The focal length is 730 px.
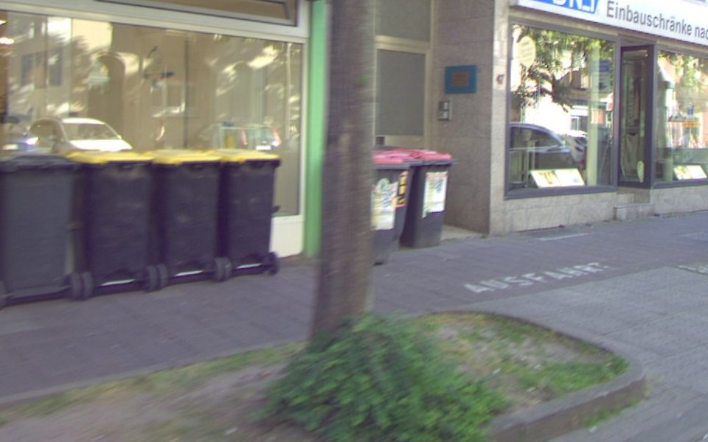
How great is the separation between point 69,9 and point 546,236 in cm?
625

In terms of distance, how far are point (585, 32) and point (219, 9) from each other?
6.05m

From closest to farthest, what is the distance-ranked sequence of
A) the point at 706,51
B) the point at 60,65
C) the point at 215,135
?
the point at 215,135 → the point at 60,65 → the point at 706,51

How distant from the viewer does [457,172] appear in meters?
9.88

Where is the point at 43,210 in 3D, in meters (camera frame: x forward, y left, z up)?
(5.27, 2.22, 0.08)

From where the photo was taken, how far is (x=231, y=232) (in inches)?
251

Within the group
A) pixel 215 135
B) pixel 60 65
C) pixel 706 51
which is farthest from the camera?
pixel 706 51

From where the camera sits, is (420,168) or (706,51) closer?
(420,168)

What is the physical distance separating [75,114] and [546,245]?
7121mm

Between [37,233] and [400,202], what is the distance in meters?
3.89

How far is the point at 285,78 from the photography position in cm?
774

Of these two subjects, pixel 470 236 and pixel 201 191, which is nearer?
pixel 201 191

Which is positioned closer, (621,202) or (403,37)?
(403,37)

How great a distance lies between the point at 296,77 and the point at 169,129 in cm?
289

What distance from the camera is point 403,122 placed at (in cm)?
979

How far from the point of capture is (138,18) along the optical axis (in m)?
6.19

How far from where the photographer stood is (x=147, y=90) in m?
10.2

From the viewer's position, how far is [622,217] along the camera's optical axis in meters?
11.4

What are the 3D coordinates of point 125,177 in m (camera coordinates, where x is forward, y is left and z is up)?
(5.56, 1.73, 0.33)

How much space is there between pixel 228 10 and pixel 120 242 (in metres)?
2.42

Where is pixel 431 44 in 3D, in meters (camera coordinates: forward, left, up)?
(10.01, -1.07, 2.36)

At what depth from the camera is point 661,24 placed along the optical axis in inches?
455

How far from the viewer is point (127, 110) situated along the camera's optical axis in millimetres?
10843
